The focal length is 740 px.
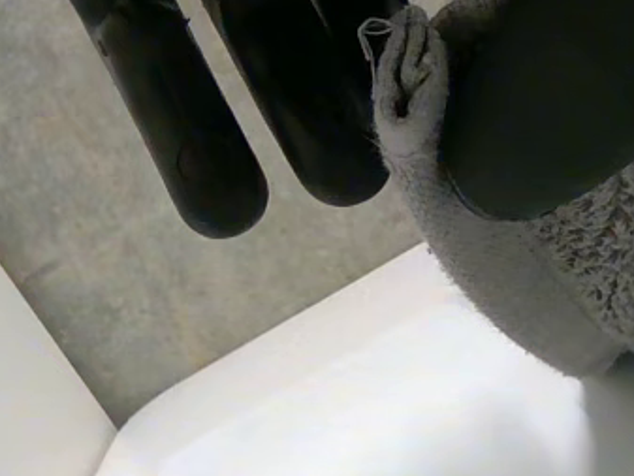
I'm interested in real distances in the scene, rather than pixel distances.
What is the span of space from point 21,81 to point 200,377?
0.272m

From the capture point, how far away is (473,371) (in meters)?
0.360

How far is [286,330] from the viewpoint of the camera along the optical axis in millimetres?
611

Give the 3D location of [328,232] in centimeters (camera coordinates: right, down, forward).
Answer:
(1.1, -0.5, 63.6)

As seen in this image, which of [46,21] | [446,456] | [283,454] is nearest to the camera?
[446,456]

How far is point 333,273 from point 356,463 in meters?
0.303

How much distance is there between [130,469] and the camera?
51.2 centimetres

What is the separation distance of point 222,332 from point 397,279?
0.172 meters

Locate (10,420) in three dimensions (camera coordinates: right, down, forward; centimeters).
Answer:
(-19.4, 11.7, 51.1)

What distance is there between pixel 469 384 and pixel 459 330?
0.058 metres

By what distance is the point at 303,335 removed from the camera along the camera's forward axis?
0.563m

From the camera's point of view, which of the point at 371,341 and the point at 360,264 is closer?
the point at 371,341

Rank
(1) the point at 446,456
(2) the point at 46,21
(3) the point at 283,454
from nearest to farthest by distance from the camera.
(1) the point at 446,456, (3) the point at 283,454, (2) the point at 46,21

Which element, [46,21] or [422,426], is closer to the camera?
[422,426]

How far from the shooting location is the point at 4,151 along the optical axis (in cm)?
61.8

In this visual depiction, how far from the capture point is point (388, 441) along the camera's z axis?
0.348 meters

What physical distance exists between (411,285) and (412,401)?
6.44 inches

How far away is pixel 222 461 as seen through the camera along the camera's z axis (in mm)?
432

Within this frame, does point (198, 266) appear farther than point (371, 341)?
Yes

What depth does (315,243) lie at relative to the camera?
0.637m

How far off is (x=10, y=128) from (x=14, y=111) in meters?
0.014

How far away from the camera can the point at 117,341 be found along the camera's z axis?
649 mm

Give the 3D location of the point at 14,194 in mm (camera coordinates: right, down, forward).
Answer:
(-236, -35, 625)
